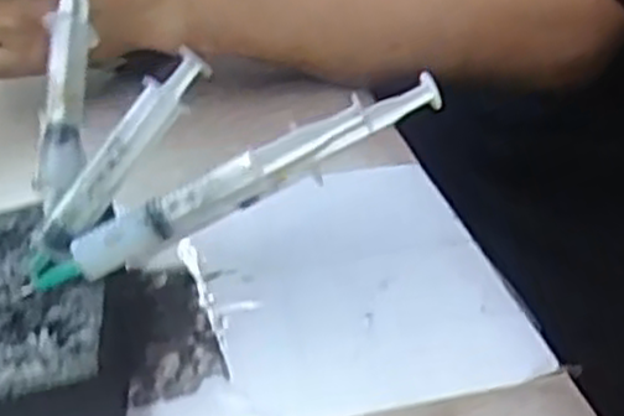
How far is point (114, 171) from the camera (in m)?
0.37
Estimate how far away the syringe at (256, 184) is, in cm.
36.3
